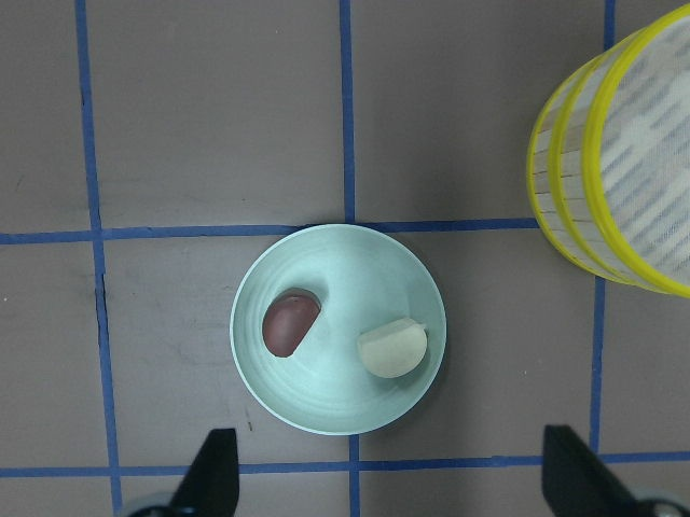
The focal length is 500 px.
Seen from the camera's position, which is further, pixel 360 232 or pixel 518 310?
pixel 518 310

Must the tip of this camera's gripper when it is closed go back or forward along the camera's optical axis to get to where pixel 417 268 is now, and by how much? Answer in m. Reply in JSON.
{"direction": "forward", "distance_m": 0.298}

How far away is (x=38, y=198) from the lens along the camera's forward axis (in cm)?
47.0

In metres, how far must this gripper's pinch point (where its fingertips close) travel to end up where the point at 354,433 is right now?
0.326

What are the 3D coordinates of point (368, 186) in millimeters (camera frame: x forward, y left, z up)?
(472, -17, 67)

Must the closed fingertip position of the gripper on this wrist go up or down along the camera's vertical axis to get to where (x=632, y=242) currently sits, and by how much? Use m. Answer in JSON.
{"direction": "up", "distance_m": 0.070}

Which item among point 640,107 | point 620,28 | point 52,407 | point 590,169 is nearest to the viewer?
point 590,169

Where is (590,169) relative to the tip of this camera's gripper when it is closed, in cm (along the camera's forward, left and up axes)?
(18.9, -15.7, 12.0)

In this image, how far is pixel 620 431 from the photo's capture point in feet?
1.636

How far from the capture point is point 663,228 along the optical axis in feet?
1.277

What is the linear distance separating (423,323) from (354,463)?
16.1 cm

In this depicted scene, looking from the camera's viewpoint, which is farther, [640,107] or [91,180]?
[91,180]

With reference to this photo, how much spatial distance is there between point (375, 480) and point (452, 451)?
82mm

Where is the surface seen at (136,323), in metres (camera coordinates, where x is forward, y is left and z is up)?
(0.483, 0.207, -0.064)

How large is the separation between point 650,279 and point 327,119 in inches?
11.76

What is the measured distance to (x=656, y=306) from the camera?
485 millimetres

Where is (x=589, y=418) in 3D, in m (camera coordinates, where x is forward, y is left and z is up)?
(0.497, -0.239, -0.161)

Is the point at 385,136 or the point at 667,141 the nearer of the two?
the point at 667,141

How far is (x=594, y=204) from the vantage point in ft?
1.159

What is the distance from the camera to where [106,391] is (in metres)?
0.491

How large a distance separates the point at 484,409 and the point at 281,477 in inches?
8.43

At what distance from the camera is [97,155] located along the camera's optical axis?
46.6 cm

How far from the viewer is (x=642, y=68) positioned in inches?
14.73

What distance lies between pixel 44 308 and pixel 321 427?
291 mm

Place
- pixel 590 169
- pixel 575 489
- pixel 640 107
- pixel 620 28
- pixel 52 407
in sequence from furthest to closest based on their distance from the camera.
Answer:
pixel 52 407, pixel 620 28, pixel 640 107, pixel 590 169, pixel 575 489

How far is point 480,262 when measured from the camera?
0.480 meters

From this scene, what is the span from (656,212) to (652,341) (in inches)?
6.54
